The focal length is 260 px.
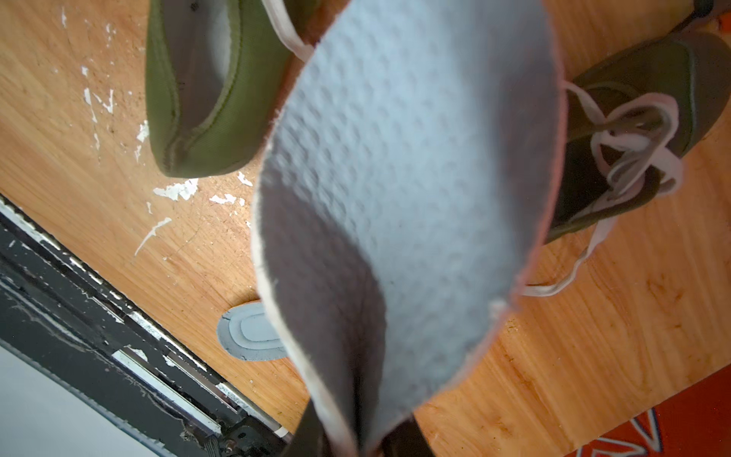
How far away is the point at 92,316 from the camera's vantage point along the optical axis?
25.4 centimetres

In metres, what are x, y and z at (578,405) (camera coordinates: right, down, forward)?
(0.280, 0.215, 0.323)

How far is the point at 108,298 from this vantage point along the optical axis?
0.817 feet

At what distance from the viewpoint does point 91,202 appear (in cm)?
21.9

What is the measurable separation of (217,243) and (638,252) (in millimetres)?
419

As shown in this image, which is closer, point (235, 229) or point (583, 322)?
point (235, 229)

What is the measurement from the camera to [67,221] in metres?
0.223

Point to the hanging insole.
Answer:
(415, 178)

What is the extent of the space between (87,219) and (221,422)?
251 mm

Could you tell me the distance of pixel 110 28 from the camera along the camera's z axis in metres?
0.184

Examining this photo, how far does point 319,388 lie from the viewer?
65 mm

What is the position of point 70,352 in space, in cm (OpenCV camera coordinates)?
(-29.1, 12.3, 25.9)

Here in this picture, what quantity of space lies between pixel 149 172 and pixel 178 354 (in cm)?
18.0

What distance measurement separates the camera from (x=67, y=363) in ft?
0.863

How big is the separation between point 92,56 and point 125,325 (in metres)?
0.225

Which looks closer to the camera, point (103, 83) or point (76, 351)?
point (103, 83)

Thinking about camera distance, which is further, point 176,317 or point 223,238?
point 176,317

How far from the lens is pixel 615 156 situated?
167 millimetres
